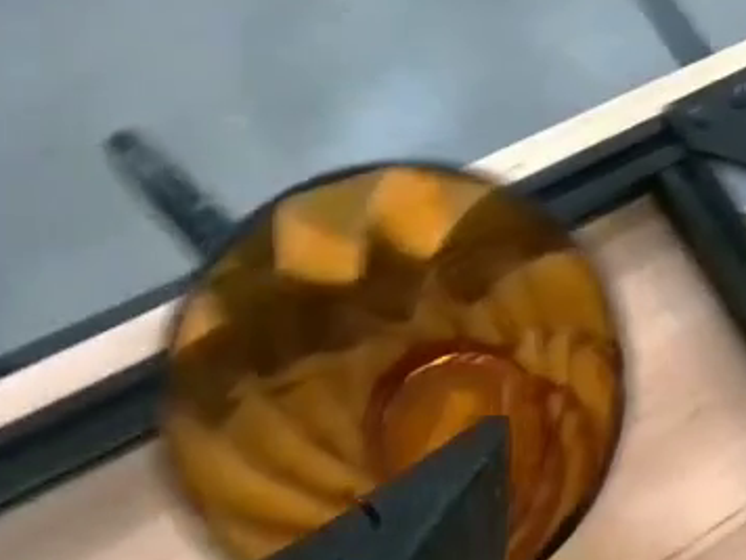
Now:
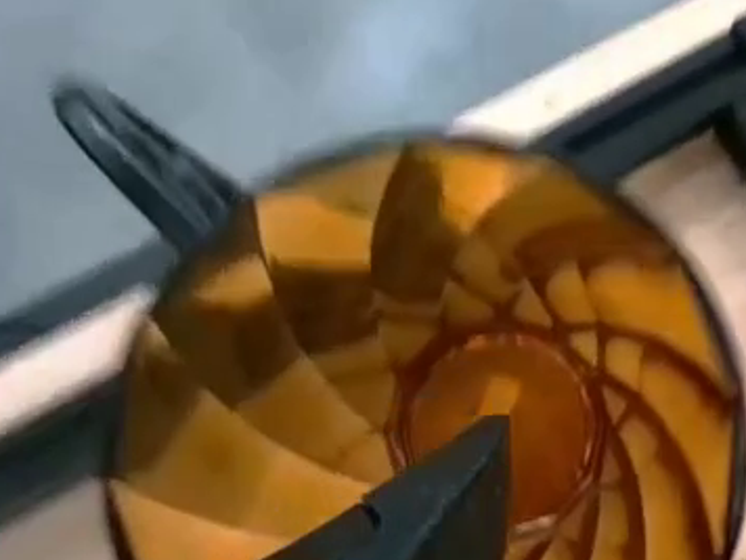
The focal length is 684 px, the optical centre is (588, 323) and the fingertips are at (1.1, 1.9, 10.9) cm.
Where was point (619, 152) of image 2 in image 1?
[569, 206]
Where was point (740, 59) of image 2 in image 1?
[668, 138]
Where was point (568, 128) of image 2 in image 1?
[530, 185]
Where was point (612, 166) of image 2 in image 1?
[563, 217]
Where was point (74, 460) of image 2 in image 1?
[66, 456]
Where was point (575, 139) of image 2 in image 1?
[534, 192]
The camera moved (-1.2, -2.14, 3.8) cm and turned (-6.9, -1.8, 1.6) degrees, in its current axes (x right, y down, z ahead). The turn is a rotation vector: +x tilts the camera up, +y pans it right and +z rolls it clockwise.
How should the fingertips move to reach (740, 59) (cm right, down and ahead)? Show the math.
Match in image 1: (668, 138)
Lens distortion: small
Without the rotation = (668, 138) rotated by (6.9, 1.8, -1.6) degrees = (687, 43)
Shift in x = 687 − 740 = -53 px
Pixels from centre = 687 − 588 = 99 px
Depth = (focal length × move right − pixels from centre × move ahead) ÷ shift = (684 × (-1.2) − 99 × 3.8) ÷ (-53) = (-820.8 − 376.2) ÷ (-53) = -1197 ÷ (-53) = 22.6 cm
Right of the camera = (x − centre x) × depth ÷ focal length = (740 − 588) × 22.6 ÷ 684 = 5.0 cm
Down from the camera = (y − centre y) × depth ÷ focal length = (59 − 323) × 22.6 ÷ 684 = -8.7 cm
Offset = (right, down, depth) − fingertips = (5.0, -8.7, 22.6) − (1.1, 1.9, 10.9) = (3.9, -10.6, 11.7) cm
Between the fingers? no
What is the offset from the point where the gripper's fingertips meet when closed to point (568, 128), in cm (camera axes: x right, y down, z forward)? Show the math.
Match in image 1: (530, 185)
Lens distortion: small
Without the rotation = (530, 185) rotated by (6.9, 1.8, -1.6) degrees = (545, 99)
Shift in y = 99 − 128 = -29 px
Pixels from centre = 99 − 323 = -224 px
Depth = (focal length × move down − pixels from centre × move ahead) ÷ shift = (684 × (-2.14) − (-224) × 3.8) ÷ (-29) = (-1463.76 − (-851.2)) ÷ (-29) = -612.56 ÷ (-29) = 21.1 cm
Right of the camera = (x − centre x) × depth ÷ focal length = (568 − 588) × 21.1 ÷ 684 = -0.6 cm
Down from the camera = (y − centre y) × depth ÷ focal length = (128 − 323) × 21.1 ÷ 684 = -6.0 cm
Offset = (right, down, depth) − fingertips = (-0.6, -6.0, 21.1) − (1.1, 1.9, 10.9) = (-1.7, -7.9, 10.2) cm
Between the fingers? no
